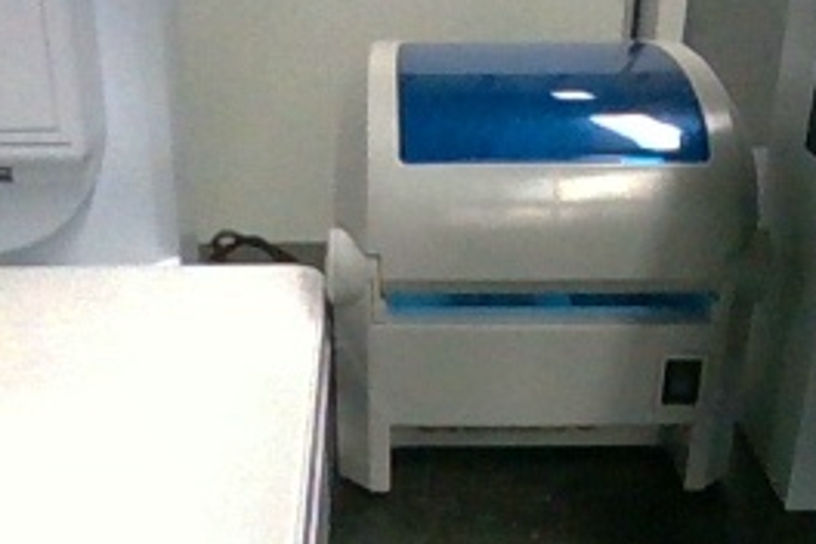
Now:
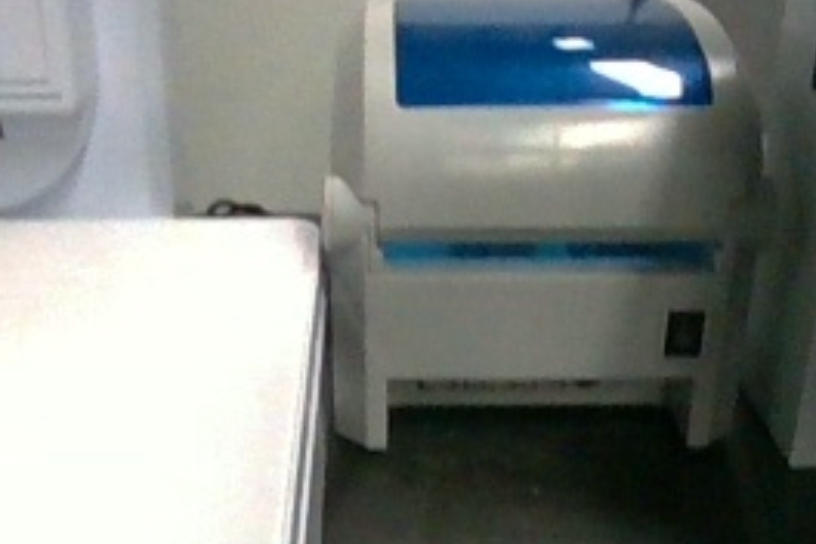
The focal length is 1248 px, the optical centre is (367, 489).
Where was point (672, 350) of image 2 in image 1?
[669, 398]
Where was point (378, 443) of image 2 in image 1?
[381, 487]
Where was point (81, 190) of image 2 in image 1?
[89, 231]
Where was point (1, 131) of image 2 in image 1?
[11, 175]
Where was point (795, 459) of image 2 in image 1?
[791, 502]
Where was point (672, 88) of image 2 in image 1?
[669, 141]
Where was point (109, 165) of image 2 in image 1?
[116, 208]
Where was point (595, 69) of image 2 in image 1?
[594, 122]
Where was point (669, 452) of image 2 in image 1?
[667, 496]
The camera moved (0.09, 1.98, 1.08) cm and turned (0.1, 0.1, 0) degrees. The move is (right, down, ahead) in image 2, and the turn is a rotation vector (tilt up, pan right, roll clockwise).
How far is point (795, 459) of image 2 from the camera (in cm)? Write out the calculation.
In image 1: (791, 502)
Lens distortion: small
Without the rotation = (791, 502) rotated by (-0.1, -0.1, 0) degrees = (789, 504)
Shift in y = 504 − 459 = 45 px
Pixels from centre = 504 − 489 = 15 px
Depth = (focal length × move down − pixels from centre × move ahead) ÷ shift = (1248 × 1.98 − 15 × 1.08) ÷ 45 = (2471.04 − 16.2) ÷ 45 = 2454.84 ÷ 45 = 54.6 cm
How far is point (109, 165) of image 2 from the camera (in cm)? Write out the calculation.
In image 1: (116, 208)
Lens distortion: small
Without the rotation = (116, 208) rotated by (-0.1, -0.1, 0) degrees = (114, 210)
Shift in y = 210 − 165 = 45 px
Pixels from centre = 210 − 489 = -279 px
Depth = (focal length × move down − pixels from centre × move ahead) ÷ shift = (1248 × 1.98 − (-279) × 1.08) ÷ 45 = (2471.04 − (-301.32)) ÷ 45 = 2772.36 ÷ 45 = 61.6 cm
